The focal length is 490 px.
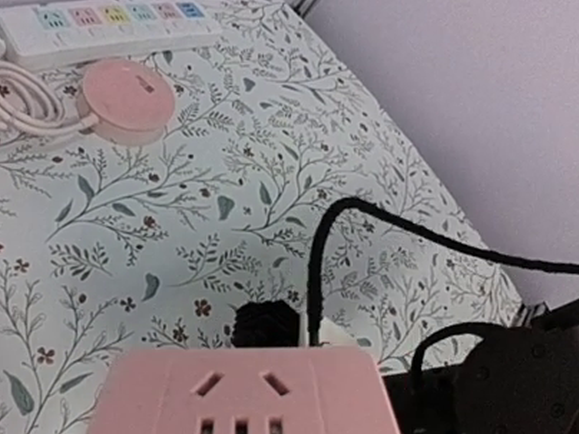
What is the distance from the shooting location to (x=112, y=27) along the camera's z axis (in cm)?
51.4

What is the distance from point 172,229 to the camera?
44.5cm

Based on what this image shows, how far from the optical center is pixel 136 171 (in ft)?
1.505

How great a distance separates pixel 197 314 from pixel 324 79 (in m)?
0.500

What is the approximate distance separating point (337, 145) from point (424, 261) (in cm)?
20.2

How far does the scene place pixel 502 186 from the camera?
815mm

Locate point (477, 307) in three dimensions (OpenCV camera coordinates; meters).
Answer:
(0.279, 0.129, 0.679)

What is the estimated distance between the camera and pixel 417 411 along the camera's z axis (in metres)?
0.253

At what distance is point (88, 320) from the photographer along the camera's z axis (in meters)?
0.351

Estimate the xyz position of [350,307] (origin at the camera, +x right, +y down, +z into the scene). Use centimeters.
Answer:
(6.7, 9.7, 52.4)

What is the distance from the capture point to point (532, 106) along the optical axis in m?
0.742

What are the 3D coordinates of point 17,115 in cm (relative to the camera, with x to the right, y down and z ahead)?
(-23.0, -9.1, 36.8)

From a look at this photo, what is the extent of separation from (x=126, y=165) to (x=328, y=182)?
267 millimetres

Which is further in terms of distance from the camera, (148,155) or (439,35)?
(439,35)

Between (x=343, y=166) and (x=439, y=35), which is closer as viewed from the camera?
(x=343, y=166)

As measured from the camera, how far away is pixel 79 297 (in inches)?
14.07

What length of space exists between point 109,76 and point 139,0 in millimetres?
177

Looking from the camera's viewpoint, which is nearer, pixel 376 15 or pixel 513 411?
pixel 513 411

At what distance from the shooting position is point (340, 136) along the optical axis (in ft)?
2.310

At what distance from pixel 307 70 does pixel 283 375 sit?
71.6cm

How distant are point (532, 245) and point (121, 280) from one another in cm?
71.4

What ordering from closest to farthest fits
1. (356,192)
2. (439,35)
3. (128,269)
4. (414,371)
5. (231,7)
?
1. (414,371)
2. (128,269)
3. (356,192)
4. (231,7)
5. (439,35)

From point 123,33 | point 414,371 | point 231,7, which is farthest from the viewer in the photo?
point 231,7
